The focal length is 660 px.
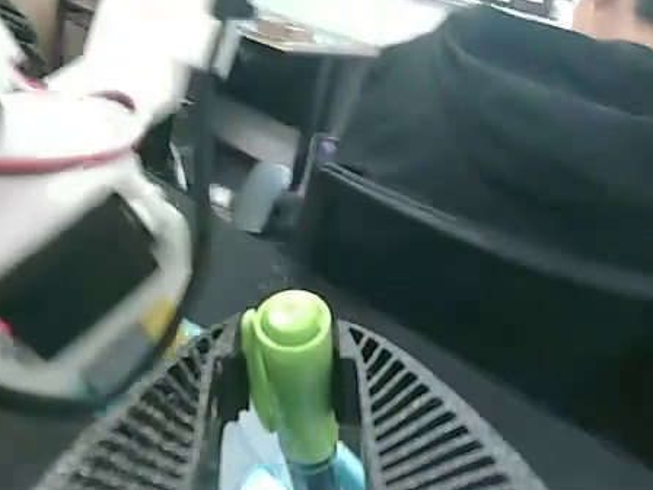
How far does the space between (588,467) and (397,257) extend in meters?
0.235

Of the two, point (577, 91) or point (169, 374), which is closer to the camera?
point (169, 374)

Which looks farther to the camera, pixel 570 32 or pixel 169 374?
pixel 570 32

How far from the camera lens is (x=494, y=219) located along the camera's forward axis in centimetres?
59.7

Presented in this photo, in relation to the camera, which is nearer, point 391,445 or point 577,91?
point 391,445

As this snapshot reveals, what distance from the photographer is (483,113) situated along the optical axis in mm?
593

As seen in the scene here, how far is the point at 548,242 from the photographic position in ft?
1.969

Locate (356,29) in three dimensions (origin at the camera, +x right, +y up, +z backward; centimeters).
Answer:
(12.4, 89.5, -271.6)

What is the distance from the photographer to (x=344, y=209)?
60.0 centimetres

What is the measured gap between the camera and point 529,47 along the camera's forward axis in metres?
0.618

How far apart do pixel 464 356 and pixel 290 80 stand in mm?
1699

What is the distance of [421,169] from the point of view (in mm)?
616

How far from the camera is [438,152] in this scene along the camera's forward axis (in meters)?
0.612

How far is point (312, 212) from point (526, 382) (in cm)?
26.4

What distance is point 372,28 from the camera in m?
2.684

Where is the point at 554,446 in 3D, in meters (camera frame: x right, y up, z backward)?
(0.153, -0.135, -0.447)

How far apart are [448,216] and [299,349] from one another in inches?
18.98
